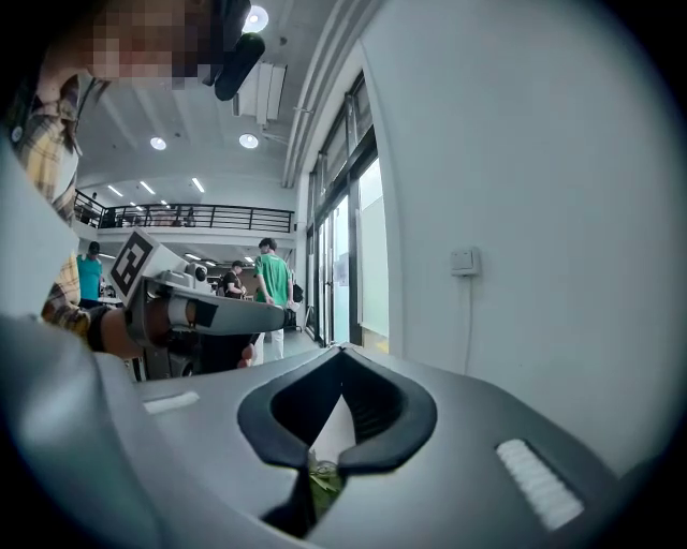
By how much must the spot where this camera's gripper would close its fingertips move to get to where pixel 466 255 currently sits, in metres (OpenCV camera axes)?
(0.395, -0.088, 0.329)

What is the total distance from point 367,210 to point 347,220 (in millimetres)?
482

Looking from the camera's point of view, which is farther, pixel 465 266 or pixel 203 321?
pixel 465 266

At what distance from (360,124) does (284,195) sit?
3.863 metres

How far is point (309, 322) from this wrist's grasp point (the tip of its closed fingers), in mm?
3934

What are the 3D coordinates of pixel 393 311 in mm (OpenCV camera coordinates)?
(240, 212, 734)

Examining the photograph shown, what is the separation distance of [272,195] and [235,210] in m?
1.299

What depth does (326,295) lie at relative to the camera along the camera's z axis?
2598 mm

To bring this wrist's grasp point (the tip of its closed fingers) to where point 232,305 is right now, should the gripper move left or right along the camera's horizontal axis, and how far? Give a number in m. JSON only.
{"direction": "left", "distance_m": 0.085}

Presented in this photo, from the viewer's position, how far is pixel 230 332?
0.380 ft

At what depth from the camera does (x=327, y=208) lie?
272.5 centimetres

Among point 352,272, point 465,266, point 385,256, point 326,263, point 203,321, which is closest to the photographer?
point 203,321

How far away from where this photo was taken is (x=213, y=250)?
4.807 m

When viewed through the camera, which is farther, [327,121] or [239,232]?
[239,232]

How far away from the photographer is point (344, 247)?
2.195 metres

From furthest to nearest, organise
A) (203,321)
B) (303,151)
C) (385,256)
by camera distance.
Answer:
(303,151), (385,256), (203,321)

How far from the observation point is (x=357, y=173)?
1838 millimetres

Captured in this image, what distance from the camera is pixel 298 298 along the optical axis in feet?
11.829

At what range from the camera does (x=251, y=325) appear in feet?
0.409

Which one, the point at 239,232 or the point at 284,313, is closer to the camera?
the point at 284,313

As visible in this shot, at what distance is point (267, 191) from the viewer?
4.881 metres

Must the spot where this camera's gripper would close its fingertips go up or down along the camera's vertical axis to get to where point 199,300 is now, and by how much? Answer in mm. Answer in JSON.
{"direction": "up", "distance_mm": 25}

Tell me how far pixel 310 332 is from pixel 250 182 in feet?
16.644

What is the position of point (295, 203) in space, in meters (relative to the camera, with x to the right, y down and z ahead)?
(-1.614, -2.191, 5.215)

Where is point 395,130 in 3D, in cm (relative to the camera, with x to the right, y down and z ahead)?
(29.8, -77.5, 72.9)

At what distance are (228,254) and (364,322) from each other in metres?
5.693

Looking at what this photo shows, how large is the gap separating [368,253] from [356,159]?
3.599 feet
